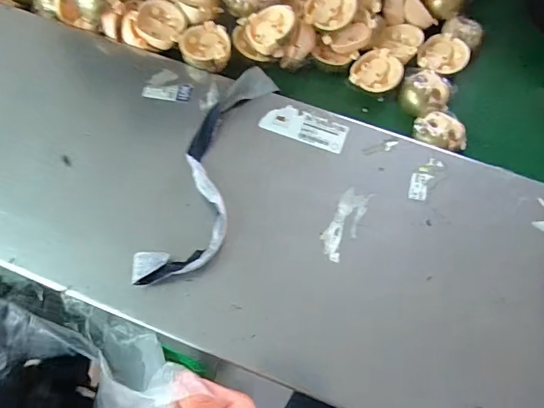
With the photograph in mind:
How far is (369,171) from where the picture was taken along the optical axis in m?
0.40

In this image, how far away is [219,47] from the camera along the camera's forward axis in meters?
0.44

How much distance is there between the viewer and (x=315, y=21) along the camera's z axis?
439mm

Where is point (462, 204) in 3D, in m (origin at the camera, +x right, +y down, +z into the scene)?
(0.165, 0.000, 0.383)

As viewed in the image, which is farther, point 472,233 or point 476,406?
point 472,233

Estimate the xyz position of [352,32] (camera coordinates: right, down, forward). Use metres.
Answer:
(0.082, -0.173, 0.448)

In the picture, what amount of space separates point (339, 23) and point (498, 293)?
0.936 feet

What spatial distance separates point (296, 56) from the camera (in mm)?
435

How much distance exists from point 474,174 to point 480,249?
0.227 feet

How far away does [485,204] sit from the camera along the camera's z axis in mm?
381

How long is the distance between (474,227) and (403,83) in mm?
166

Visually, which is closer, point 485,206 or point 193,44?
point 485,206

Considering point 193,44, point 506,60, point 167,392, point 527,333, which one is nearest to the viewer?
point 167,392

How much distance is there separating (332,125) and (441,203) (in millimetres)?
120

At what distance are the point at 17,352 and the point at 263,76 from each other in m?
0.34

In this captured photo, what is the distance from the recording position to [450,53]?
0.46 meters

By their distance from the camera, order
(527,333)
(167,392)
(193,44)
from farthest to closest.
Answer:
(193,44) → (527,333) → (167,392)

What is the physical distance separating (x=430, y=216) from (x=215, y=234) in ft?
0.60

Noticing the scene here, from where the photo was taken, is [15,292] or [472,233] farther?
[15,292]

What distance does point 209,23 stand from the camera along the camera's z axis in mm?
443

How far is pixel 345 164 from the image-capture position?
398mm

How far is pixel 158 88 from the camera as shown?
16.73 inches

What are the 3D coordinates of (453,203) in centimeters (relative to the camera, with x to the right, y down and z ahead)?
(15.7, -0.1, 38.3)
